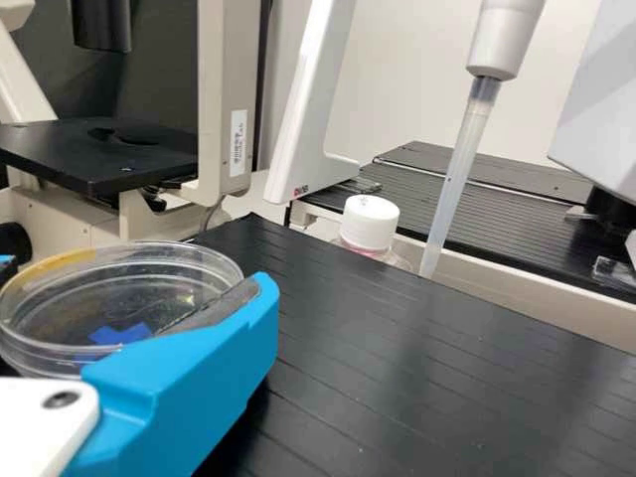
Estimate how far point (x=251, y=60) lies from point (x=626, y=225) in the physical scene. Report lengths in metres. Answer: Around 0.361 m
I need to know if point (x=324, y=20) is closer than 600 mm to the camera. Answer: Yes
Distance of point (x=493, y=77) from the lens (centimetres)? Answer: Around 27.4 cm
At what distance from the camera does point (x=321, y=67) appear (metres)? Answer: Around 0.353 m
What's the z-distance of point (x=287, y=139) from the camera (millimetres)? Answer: Around 357 mm
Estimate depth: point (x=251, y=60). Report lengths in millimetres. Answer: Around 338 mm
